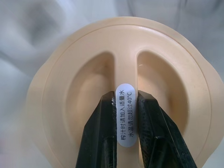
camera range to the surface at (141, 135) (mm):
79
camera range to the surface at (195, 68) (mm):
100
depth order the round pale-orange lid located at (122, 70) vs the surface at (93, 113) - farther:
round pale-orange lid located at (122, 70)
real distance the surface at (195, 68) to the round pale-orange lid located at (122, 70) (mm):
54
